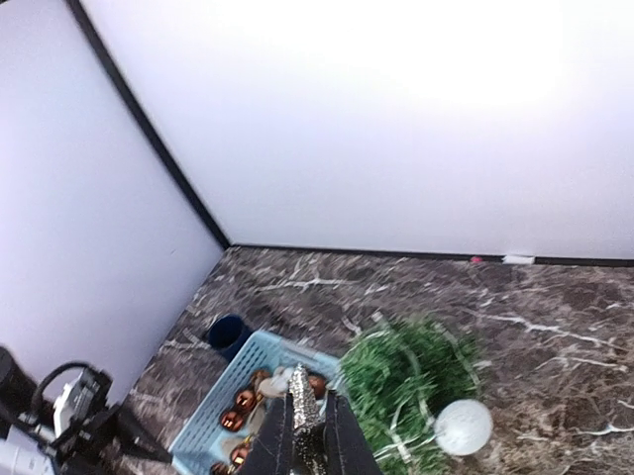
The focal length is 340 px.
Query: How far does the spot at pixel (367, 134) lie from the point of view of this shot? A rough figure will do.
Result: The camera sees the spot at pixel (367, 134) at a depth of 59 centimeters.
Query: Identify whichever of the spot at pixel (489, 458) and the spot at pixel (538, 203) lies farther from the camera.
Result: As for the spot at pixel (489, 458) and the spot at pixel (538, 203), the farther away is the spot at pixel (538, 203).
Query: please estimate depth for the spot at pixel (530, 291)
A rough figure will do.
Result: In this image, the depth of the spot at pixel (530, 291) is roughly 53 centimeters.
